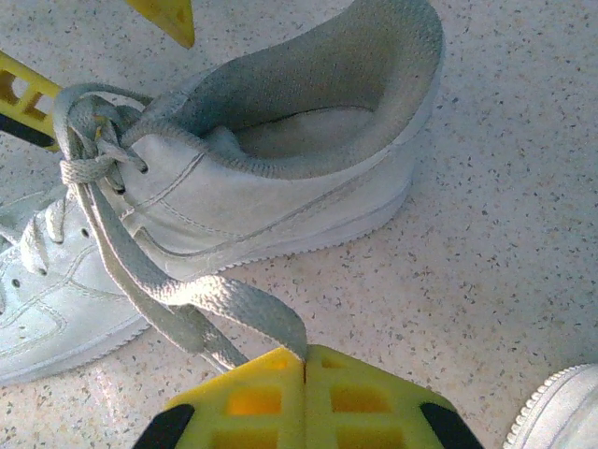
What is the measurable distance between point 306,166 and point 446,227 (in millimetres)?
121

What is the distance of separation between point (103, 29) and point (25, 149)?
4.30 inches

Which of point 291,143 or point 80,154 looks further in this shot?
point 291,143

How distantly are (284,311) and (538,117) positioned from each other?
0.777ft

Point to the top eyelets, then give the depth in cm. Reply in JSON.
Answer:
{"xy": [143, 168], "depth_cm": 12.0}

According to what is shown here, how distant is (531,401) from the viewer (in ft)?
0.593

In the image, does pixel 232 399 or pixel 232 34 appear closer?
pixel 232 399

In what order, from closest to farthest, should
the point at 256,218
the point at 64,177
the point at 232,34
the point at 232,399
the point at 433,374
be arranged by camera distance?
the point at 232,399 → the point at 64,177 → the point at 256,218 → the point at 433,374 → the point at 232,34

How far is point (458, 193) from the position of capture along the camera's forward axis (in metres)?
0.222

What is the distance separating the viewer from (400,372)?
193 millimetres

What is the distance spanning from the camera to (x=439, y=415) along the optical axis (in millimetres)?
59

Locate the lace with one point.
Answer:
(177, 290)

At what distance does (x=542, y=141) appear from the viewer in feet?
0.751

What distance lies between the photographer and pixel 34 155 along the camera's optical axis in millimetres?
247

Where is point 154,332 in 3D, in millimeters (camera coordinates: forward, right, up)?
(206, -83, -59)

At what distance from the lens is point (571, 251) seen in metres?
0.207

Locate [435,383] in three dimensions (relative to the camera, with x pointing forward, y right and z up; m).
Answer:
(0.190, 0.071, -0.081)

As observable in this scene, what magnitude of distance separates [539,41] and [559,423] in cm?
24.2

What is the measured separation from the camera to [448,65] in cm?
25.0
